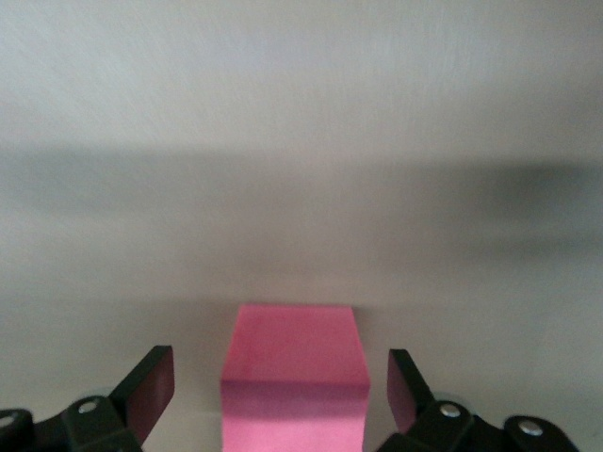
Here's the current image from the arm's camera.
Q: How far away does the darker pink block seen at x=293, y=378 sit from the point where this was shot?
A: 14.3 cm.
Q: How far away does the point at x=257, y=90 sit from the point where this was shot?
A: 16.4 cm.
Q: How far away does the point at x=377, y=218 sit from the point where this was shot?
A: 18.2 cm.
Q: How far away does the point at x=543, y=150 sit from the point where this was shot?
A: 17.2 cm.
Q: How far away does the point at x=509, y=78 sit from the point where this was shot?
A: 16.3 cm.
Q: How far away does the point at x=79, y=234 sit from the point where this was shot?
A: 18.5 cm.
